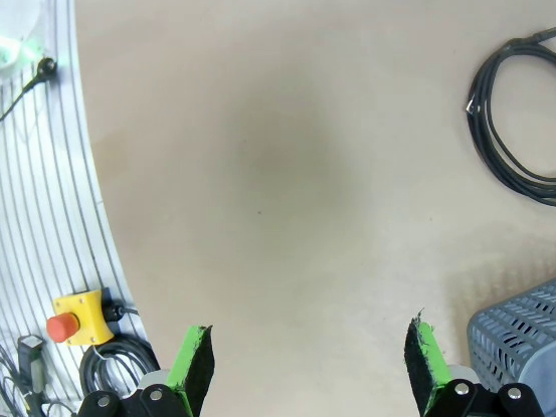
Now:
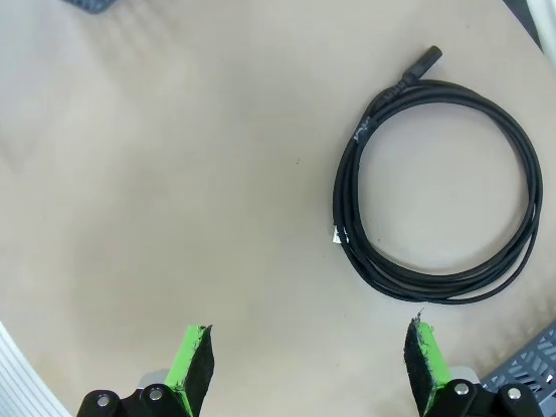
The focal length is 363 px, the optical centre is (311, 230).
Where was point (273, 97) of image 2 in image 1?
[448, 6]
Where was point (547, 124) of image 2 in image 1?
out of view
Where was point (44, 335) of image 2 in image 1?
[136, 109]
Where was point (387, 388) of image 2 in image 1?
[462, 259]
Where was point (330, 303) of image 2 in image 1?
[445, 159]
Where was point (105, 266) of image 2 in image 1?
[255, 61]
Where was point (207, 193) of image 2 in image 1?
[380, 40]
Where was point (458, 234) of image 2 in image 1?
[544, 151]
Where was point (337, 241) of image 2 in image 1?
[465, 114]
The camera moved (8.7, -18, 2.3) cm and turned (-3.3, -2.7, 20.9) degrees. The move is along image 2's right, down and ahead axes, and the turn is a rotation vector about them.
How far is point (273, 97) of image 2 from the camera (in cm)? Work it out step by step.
Match in image 1: (448, 6)
Lens distortion: too large to triangulate
Estimated depth: about 25.6 cm
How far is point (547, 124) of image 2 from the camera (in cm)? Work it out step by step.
Match in image 1: out of view, so can't triangulate
Estimated depth: about 24.9 cm
